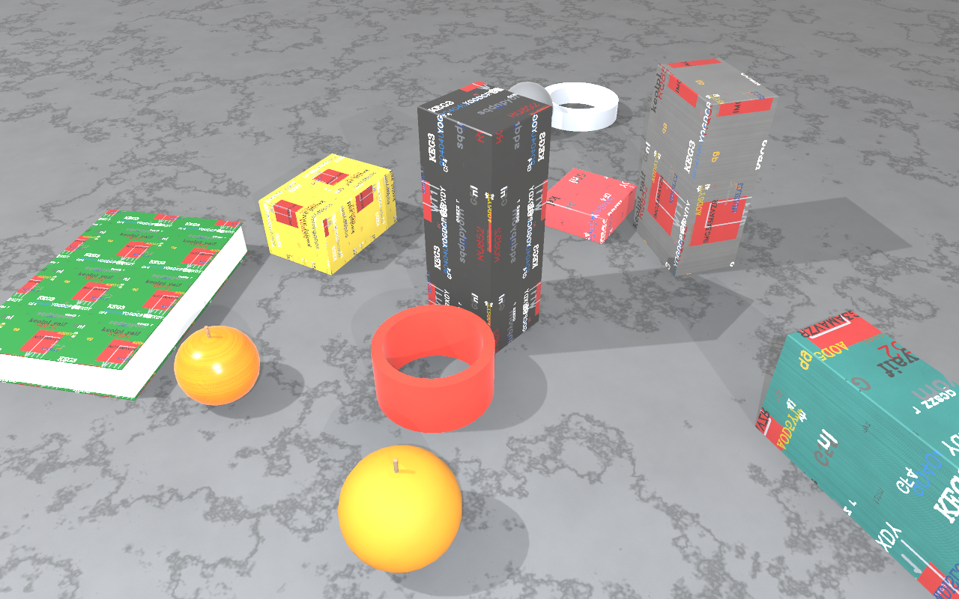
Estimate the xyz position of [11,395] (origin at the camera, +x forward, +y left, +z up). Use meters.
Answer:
(0.561, 0.369, -0.076)

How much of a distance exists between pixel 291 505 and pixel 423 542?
0.398 feet

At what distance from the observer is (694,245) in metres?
0.663

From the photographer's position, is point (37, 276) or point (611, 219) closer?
point (37, 276)

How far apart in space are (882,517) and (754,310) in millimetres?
234

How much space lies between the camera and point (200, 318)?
2.083 feet

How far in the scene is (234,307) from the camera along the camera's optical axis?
0.647 metres

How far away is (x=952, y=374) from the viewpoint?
1.893ft

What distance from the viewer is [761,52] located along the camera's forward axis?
1.166 meters

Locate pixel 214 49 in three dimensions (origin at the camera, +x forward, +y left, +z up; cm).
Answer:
(118.3, 44.1, 41.6)

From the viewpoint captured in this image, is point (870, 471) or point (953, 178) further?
point (953, 178)

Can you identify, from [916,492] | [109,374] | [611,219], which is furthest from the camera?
[611,219]

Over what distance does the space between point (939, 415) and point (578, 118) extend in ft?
1.988

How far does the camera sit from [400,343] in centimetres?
57.0

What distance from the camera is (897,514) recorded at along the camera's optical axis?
43.5 cm

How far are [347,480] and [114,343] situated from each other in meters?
0.256

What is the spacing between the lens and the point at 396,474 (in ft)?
1.359
